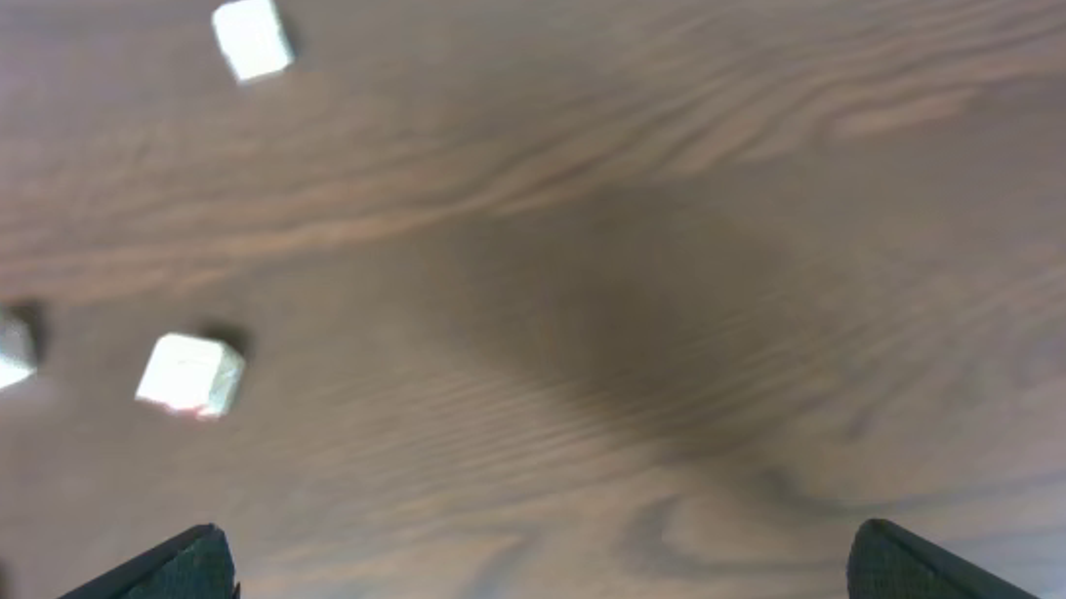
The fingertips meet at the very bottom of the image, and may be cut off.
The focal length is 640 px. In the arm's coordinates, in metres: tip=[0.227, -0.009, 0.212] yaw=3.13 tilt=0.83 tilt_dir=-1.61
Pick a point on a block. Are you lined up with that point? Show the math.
Block: pixel (192, 375)
Spot straight below the gripper: (515, 597)
Error right in the picture ≈ -0.156 m
Error up in the picture ≈ 0.095 m
Picture right, in the arm's axes = (cos(yaw), sin(yaw)) = (cos(3.13), sin(3.13)) = (-1.000, 0.012)
Picture up, in the arm's axes = (-sin(yaw), cos(yaw)) = (-0.012, -1.000)
Move = error right * picture right + error up * picture up = -0.156 * (-1.000, 0.012) + 0.095 * (-0.012, -1.000) = (0.155, -0.097) m
Target = tip + move = (0.227, -0.009) + (0.155, -0.097) = (0.382, -0.106) m
Distance to move = sqrt(0.155^2 + (-0.097)^2) = 0.183 m
Lined up (within 0.02 m)? 0.183 >= 0.02, so no
